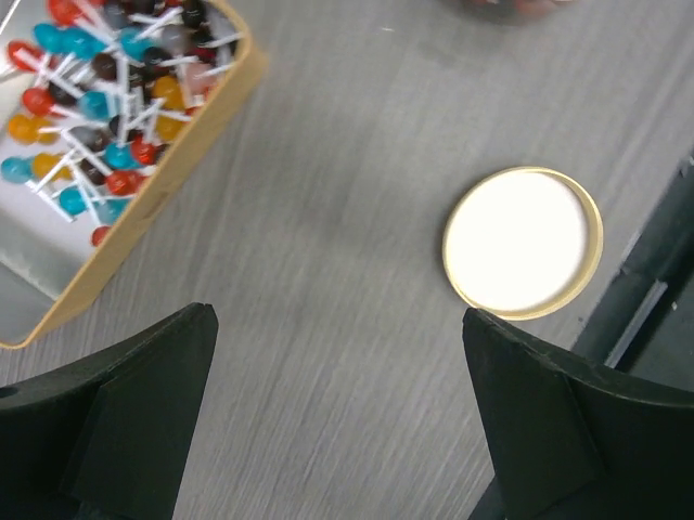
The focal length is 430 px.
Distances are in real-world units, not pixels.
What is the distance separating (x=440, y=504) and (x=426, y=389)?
9.2cm

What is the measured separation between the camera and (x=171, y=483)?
0.11m

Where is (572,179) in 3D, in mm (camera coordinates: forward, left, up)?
(225, -119, 44)

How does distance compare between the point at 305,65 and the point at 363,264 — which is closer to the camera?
the point at 305,65

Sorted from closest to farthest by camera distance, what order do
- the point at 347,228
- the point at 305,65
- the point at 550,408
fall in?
the point at 550,408 → the point at 305,65 → the point at 347,228

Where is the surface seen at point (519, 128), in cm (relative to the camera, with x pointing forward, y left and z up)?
(22.4, -9.1, 7.1)

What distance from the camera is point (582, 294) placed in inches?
9.83

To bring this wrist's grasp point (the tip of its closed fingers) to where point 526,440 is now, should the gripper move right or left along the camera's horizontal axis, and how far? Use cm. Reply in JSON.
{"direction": "right", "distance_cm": 4.5}

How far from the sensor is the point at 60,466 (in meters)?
0.07

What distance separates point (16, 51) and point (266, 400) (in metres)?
0.23

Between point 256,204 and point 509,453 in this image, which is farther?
point 256,204

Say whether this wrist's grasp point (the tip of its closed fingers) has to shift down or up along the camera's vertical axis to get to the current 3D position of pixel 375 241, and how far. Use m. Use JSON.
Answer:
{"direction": "up", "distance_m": 0.030}

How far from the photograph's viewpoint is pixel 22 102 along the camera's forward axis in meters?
0.21

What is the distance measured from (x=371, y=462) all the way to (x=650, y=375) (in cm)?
18.5

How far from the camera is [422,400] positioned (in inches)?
10.60

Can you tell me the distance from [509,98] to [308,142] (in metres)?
0.11

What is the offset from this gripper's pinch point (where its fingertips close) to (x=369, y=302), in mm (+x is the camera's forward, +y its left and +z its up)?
(102, -16, -6)

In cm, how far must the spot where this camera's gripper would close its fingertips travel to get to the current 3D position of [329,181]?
10.4

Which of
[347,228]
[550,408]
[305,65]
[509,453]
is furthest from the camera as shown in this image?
[347,228]

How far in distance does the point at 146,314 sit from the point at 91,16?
0.16 m

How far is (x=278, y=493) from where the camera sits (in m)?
0.29

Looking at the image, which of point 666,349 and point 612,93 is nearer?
point 612,93

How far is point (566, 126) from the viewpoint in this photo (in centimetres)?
22.4

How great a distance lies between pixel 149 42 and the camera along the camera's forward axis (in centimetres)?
20.1

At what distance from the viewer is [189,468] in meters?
0.28

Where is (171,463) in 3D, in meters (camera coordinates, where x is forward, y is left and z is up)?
(0.112, 0.047, -0.053)

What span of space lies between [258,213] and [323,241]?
0.128ft
